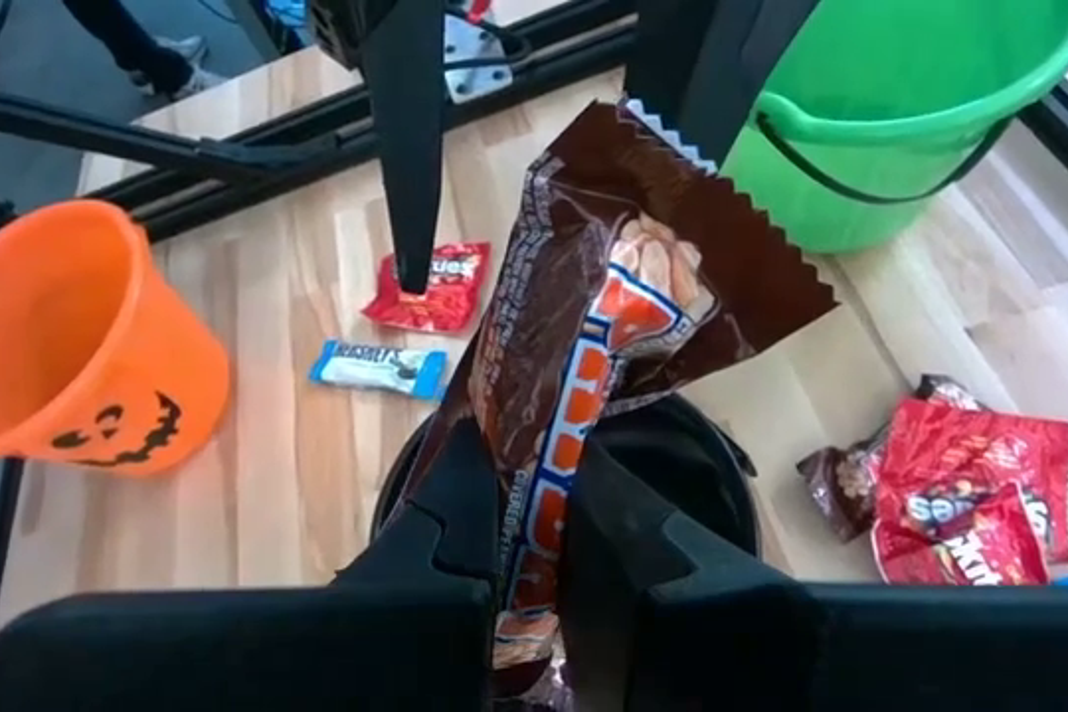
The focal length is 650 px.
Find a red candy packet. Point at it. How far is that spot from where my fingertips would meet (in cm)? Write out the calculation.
Where the fingertips would meet: at (540, 462), depth: about 10.9 cm
Red candy packet: at (958, 451), depth: about 29.8 cm
Ahead = object depth - fingertip depth = 29.8 - 10.9 = 18.9 cm
Right of the fingertips: about 21.4 cm
Down from the fingertips: about 2.8 cm
Total distance = sqrt(ahead^2 + right^2 + down^2) = sqrt(18.9^2 + 21.4^2 + 2.8^2) = 28.7 cm
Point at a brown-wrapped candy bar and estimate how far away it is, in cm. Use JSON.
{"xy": [653, 287], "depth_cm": 8.4}
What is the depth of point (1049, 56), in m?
0.264
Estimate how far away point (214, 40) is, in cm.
220.4
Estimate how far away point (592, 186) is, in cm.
8.6
